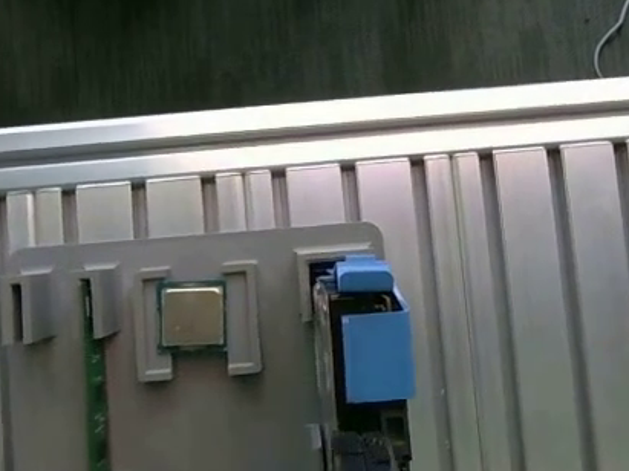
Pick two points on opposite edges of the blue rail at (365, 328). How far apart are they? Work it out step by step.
Real size ≈ 2.1 cm
Edges: (342, 331), (409, 324)
Size in the image = √((409 - 342)² + (331 - 324)²) = 67 px
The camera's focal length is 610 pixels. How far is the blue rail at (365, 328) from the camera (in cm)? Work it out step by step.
Depth = focal length · real size / size in the image = 610 · 2.1 / 67 = 19.1 cm
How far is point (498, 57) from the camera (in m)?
1.180
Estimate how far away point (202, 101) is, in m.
1.145
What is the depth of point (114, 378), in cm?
32.3
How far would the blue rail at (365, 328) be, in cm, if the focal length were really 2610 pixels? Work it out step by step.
Depth = focal length · real size / size in the image = 2610 · 2.1 / 67 = 81.8 cm
